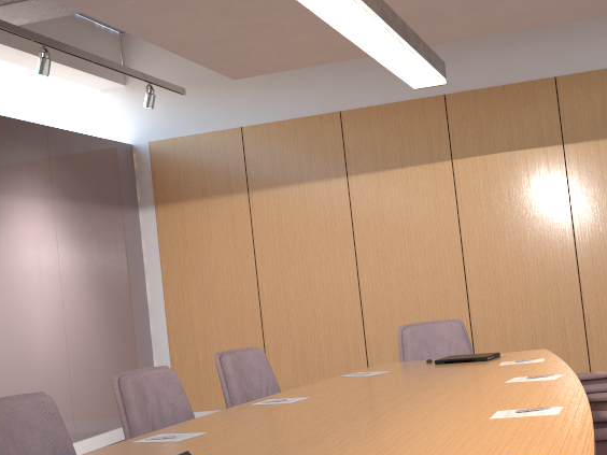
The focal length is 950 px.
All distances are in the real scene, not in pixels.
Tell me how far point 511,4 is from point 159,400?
3.74 metres

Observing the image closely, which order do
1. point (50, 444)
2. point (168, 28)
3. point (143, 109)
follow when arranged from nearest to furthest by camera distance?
point (50, 444) < point (168, 28) < point (143, 109)

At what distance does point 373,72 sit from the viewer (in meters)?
9.61

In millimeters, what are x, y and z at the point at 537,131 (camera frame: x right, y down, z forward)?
(2247, -922, 9031)

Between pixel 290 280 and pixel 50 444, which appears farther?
pixel 290 280

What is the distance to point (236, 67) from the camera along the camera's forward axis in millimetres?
7716

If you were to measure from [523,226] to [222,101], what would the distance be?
3426 mm

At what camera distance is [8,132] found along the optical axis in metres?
8.49

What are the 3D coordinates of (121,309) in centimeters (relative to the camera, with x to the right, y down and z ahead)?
(-184, 83, 985)

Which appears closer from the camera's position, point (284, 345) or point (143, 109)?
point (284, 345)

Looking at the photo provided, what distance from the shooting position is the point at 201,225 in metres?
10.2

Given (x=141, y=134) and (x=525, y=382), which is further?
(x=141, y=134)

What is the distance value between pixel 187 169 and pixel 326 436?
7.29 meters

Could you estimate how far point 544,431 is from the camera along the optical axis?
2774mm

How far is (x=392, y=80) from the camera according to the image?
31.3 ft

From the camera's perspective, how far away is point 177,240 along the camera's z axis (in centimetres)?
1028

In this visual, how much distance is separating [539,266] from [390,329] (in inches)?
63.4

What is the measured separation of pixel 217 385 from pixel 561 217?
3.94 meters

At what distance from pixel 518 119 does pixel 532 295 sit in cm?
170

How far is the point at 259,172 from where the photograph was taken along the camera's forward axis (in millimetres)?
9982

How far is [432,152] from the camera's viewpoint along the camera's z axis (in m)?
9.38

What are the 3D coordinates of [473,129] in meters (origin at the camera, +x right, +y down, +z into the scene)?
(1.66, -0.96, 9.24)

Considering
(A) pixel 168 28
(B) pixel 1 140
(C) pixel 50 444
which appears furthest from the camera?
(B) pixel 1 140
